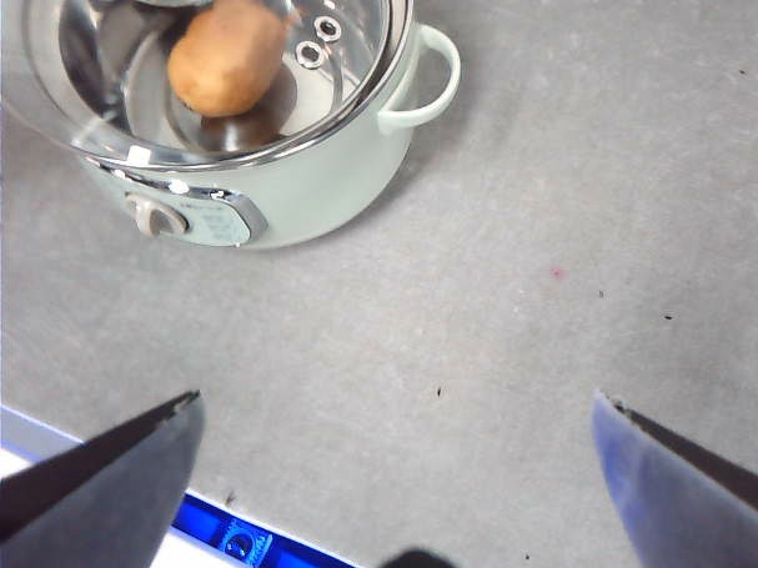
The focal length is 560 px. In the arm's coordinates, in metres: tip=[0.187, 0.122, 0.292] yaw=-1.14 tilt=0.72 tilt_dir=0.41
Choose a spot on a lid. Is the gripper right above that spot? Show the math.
Lid: at (361, 51)
Where the gripper would land: (395, 471)
Gap right in the picture ≈ -0.034 m
Gap up in the picture ≈ 0.288 m
Picture right, in the arm's axes = (cos(yaw), sin(yaw)) = (cos(-1.14), sin(-1.14)) = (0.418, -0.909)
Picture up, in the arm's axes = (-sin(yaw), cos(yaw)) = (0.909, 0.418)
Move = gap right * picture right + gap up * picture up = -0.034 * (0.418, -0.909) + 0.288 * (0.909, 0.418) = (0.248, 0.151) m
Goal = tip + move = (0.187, 0.122) + (0.248, 0.151) = (0.435, 0.273) m
Length of the move = sqrt(0.248^2 + 0.151^2) = 0.290 m
Lined up (within 0.02 m)? 0.290 >= 0.02, so no
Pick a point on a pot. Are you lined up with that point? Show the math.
Pot: at (314, 175)
Where the gripper would land: (395, 471)
Gap right in the picture ≈ -0.057 m
Gap up in the picture ≈ 0.169 m
Picture right, in the arm's axes = (cos(yaw), sin(yaw)) = (cos(-1.14), sin(-1.14)) = (0.418, -0.909)
Picture up, in the arm's axes = (-sin(yaw), cos(yaw)) = (0.909, 0.418)
Move = gap right * picture right + gap up * picture up = -0.057 * (0.418, -0.909) + 0.169 * (0.909, 0.418) = (0.130, 0.122) m
Goal = tip + move = (0.187, 0.122) + (0.130, 0.122) = (0.317, 0.244) m
Length of the move = sqrt(0.130^2 + 0.122^2) = 0.178 m
Lined up (within 0.02 m)? 0.178 >= 0.02, so no
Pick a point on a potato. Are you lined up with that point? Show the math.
Potato: at (227, 61)
Where the gripper would land: (395, 471)
Gap right in the picture ≈ -0.117 m
Gap up in the picture ≈ 0.250 m
Picture right, in the arm's axes = (cos(yaw), sin(yaw)) = (cos(-1.14), sin(-1.14)) = (0.418, -0.909)
Picture up, in the arm's axes = (-sin(yaw), cos(yaw)) = (0.909, 0.418)
Move = gap right * picture right + gap up * picture up = -0.117 * (0.418, -0.909) + 0.250 * (0.909, 0.418) = (0.178, 0.211) m
Goal = tip + move = (0.187, 0.122) + (0.178, 0.211) = (0.365, 0.333) m
Length of the move = sqrt(0.178^2 + 0.211^2) = 0.276 m
Lined up (within 0.02 m)? 0.276 >= 0.02, so no
